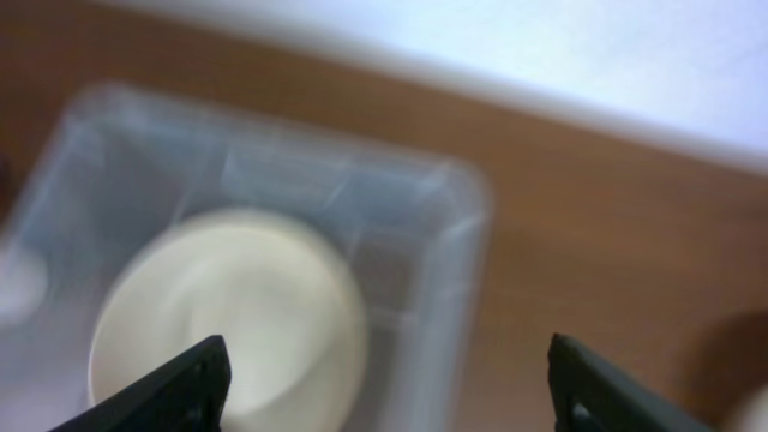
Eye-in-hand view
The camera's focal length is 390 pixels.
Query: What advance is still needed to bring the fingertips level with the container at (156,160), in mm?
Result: 239
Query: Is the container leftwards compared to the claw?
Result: Yep
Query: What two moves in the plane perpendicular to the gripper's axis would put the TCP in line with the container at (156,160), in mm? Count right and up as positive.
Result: [-188, -21]
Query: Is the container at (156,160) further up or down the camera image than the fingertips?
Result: Up
